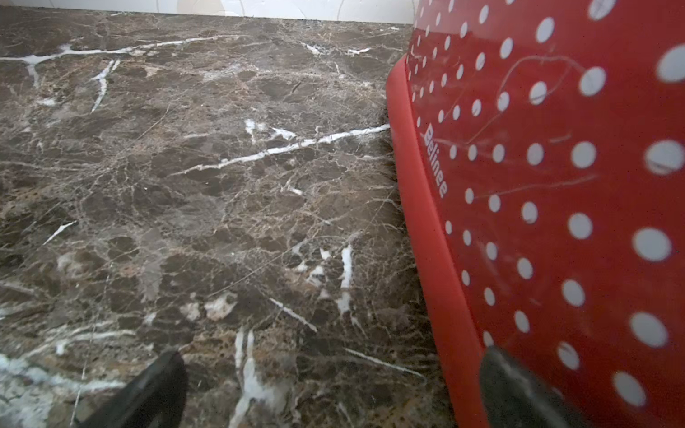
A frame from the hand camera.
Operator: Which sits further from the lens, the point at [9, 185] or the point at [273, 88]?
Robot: the point at [273, 88]
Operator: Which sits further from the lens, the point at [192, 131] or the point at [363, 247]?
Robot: the point at [192, 131]
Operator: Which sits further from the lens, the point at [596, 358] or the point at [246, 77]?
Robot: the point at [246, 77]
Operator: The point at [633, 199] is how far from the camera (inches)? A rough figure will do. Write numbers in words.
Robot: three inches
